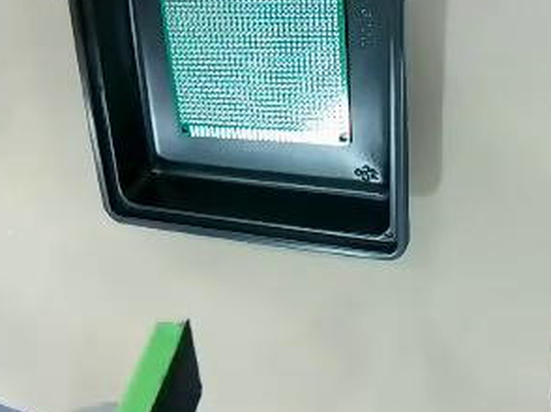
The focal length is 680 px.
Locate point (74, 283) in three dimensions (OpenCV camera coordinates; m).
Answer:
(-0.119, 0.046, 0.381)

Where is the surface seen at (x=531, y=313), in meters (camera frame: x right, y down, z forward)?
(0.116, 0.051, 0.290)

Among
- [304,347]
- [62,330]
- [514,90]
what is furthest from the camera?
[62,330]

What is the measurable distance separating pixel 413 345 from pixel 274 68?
0.495ft

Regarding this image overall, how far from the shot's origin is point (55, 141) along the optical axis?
1.093ft

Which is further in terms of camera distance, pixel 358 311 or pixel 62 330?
pixel 62 330

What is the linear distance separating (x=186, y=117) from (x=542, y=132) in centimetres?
15.4

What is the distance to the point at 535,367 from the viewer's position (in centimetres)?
30.5

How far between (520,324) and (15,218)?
280mm

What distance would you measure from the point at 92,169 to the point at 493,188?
19.6 cm

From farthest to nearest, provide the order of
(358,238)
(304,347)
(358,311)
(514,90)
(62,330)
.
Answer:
(62,330)
(304,347)
(358,311)
(358,238)
(514,90)

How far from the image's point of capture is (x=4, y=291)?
1.347ft

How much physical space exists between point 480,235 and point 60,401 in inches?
12.76

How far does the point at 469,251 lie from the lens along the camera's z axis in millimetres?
285

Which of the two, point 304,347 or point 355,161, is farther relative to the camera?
point 304,347

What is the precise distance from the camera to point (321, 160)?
285 mm

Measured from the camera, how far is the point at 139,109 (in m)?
0.300

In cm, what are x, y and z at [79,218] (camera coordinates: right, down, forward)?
(-10.6, 0.8, 35.3)

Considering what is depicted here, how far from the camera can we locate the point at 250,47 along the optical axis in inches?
10.66

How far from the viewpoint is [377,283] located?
0.309 meters

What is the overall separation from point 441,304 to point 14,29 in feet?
0.808

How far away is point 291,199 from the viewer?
29.0 cm
